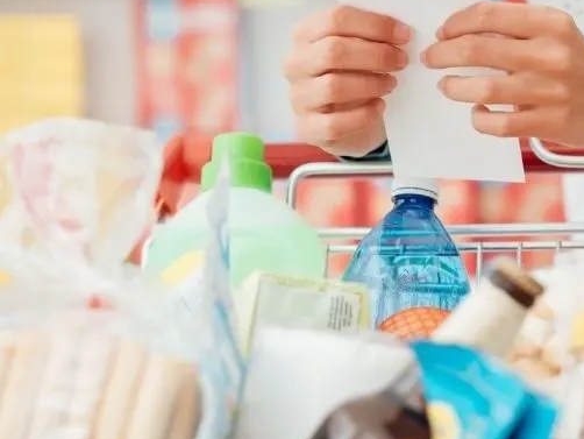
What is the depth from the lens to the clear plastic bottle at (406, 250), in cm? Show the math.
Opposite edges: (405, 178), (405, 340)
Physical span across the line of sight ≈ 10.0 cm
Apparent span = 340 − 178 = 162 px
Focal length ≈ 2720 px
Distance from the camera = focal length × physical span / apparent span = 2720 × 10.0 / 162 = 167.9 cm
